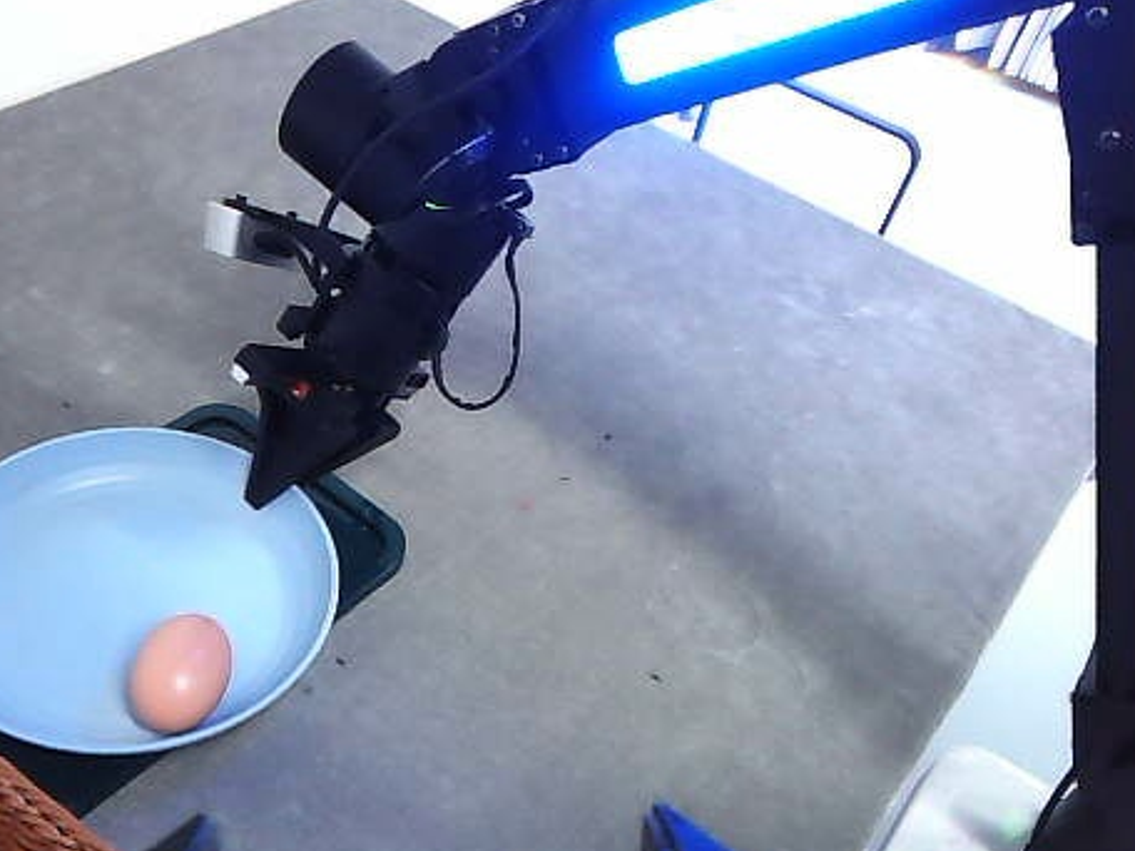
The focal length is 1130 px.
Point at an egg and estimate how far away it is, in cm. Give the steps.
Location: (180, 670)
Edges: (179, 615), (179, 732)
Span in the image = 732 - 615 = 117 px
Real span ≈ 5.9 cm
Distance from the camera = focal length · real span / span in the image = 1130 · 5.9 / 117 = 57.0 cm
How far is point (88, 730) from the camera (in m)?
0.527
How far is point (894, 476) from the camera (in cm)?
74.4
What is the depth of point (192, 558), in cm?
60.7
